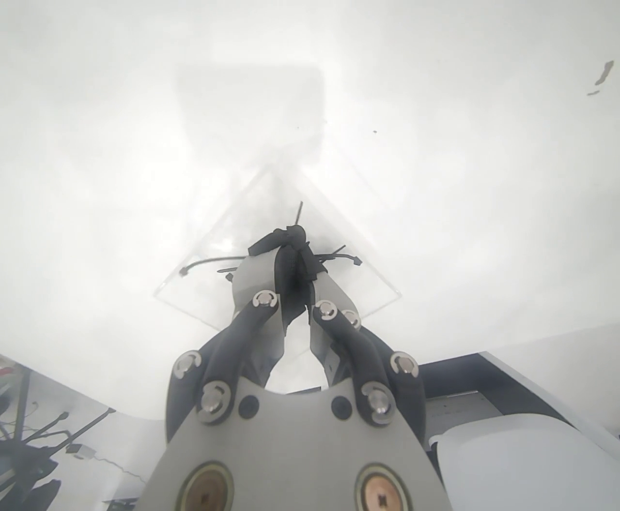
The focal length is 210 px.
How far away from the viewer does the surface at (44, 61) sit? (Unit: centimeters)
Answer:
About 9.3 centimeters
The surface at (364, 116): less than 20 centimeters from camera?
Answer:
Yes
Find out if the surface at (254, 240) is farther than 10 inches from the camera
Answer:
No
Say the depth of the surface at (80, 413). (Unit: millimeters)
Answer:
About 1881 millimeters
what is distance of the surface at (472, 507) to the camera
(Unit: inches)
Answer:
About 7.6 inches
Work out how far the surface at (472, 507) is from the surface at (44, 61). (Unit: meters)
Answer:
About 0.422 meters
